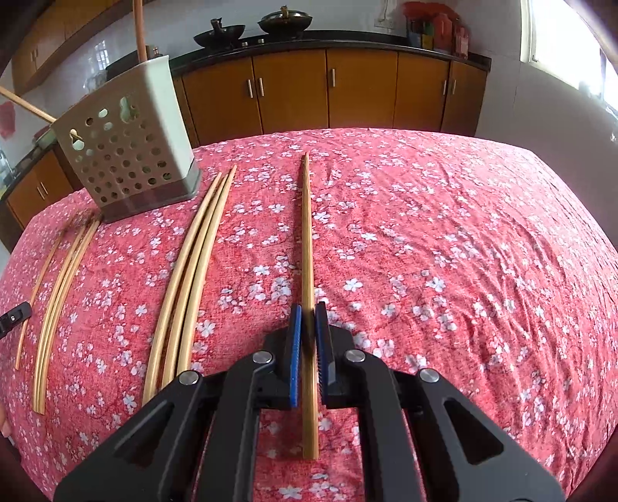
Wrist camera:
> Judging from the image, how far is pixel (326, 213) from pixel (203, 357)? I need it in centimeters. Leave out the unit.
13
> Judging from the image, how far is pixel (445, 357) from pixel (488, 383)? I need it in centimeters. Leave out the unit.
3
> Judging from the image, how far is pixel (131, 111) from pixel (224, 318)? I need it in centimeters. Leave out the unit.
18
> please estimate depth for pixel (326, 213)
I need it in centimeters. Leave out the unit.
18
> depth of pixel (203, 357)
I need it in centimeters. Leave out the unit.
11
> Is the distance from the camera to pixel (131, 111) smaller than the distance from the camera to pixel (445, 357)? Reply YES or NO.
NO.
> is the camera less than 6.5 cm away from pixel (203, 287)
Reply YES or NO.
NO.
> Report the depth value at pixel (224, 318). I need it in centimeters. Leave out the unit.
13
